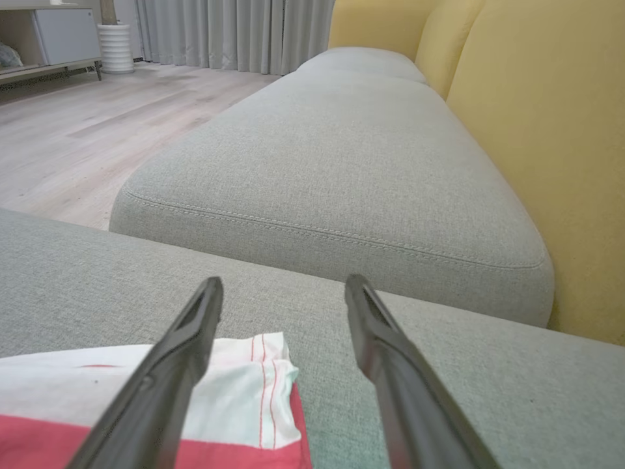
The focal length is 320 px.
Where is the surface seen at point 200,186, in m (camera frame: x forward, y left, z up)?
(0.389, 0.137, 0.059)

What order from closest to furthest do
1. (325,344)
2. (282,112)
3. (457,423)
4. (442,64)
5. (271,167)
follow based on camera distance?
1. (457,423)
2. (325,344)
3. (271,167)
4. (282,112)
5. (442,64)

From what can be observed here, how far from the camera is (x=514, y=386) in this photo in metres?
0.17

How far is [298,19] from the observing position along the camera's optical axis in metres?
3.11

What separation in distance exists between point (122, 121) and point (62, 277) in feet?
6.17

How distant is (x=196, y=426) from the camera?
0.12m

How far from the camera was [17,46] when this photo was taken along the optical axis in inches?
77.96

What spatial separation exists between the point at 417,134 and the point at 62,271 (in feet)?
1.89

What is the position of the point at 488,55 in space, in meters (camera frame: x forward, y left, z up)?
(0.895, -0.449, 0.457)

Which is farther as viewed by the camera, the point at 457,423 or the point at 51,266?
the point at 51,266

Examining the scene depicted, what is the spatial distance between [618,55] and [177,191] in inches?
21.78

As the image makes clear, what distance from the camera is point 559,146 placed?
48.4 cm

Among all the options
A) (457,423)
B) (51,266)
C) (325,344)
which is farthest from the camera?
(51,266)

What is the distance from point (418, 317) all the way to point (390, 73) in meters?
1.32

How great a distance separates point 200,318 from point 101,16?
3.63 m

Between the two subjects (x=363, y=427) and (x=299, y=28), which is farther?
(x=299, y=28)

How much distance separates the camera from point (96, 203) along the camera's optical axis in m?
0.99

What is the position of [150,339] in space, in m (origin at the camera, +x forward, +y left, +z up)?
(0.156, 0.084, -0.055)

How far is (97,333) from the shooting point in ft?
0.50

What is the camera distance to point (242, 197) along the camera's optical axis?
0.38 metres

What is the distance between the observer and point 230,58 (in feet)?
10.98

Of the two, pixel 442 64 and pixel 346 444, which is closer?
pixel 346 444

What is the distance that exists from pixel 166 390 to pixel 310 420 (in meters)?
0.09
